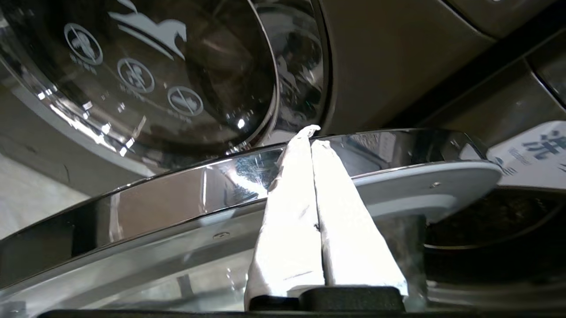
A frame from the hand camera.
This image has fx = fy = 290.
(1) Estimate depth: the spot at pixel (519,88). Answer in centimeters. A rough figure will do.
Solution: roughly 32 centimeters
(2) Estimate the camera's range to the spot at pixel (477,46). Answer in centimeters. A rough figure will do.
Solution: roughly 29 centimeters
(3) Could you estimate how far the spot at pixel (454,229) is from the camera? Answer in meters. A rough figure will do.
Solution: roughly 0.82 meters
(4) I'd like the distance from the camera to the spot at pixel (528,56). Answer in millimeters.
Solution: roughly 292 millimeters
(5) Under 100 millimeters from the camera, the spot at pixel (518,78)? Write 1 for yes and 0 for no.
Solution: 0
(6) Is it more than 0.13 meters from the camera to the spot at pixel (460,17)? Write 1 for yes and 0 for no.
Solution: 1
